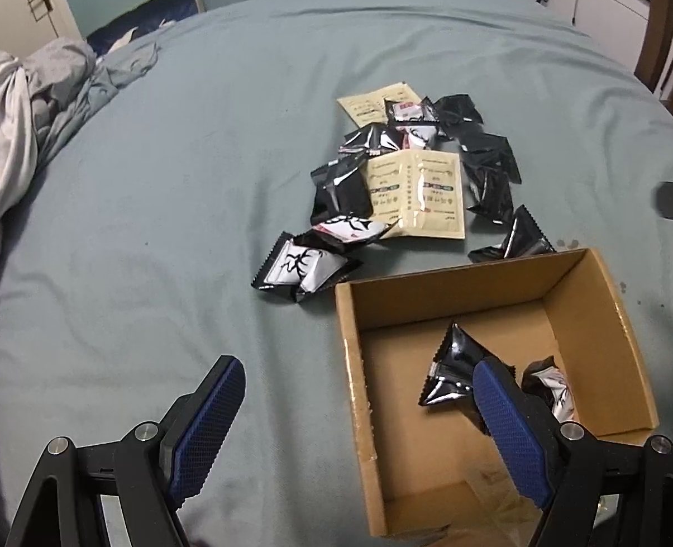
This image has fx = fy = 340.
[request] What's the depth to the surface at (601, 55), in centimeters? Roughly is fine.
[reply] 45
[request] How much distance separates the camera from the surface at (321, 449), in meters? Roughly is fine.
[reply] 0.21
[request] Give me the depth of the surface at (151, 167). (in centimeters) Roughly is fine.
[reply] 37
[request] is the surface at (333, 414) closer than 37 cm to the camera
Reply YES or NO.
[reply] YES.
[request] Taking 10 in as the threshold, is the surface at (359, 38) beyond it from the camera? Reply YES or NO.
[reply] YES.
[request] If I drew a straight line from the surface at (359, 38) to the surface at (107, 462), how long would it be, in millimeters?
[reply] 619
